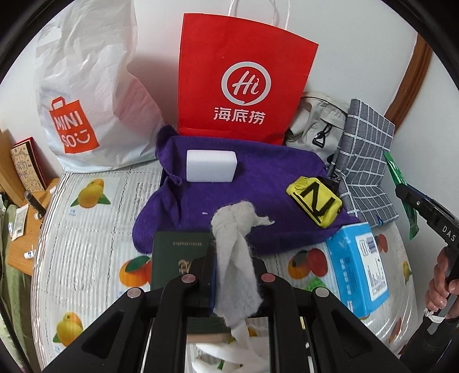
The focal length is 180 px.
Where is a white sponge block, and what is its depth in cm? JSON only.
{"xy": [206, 166], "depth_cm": 27.6}
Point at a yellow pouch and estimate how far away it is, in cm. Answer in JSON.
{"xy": [321, 203], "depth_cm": 29.9}
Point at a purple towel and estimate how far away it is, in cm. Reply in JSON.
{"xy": [266, 169], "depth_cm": 35.5}
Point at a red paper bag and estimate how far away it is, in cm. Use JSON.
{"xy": [244, 71], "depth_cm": 23.0}
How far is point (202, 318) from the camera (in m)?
0.14
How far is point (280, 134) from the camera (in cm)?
34.6
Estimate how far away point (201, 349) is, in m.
0.16
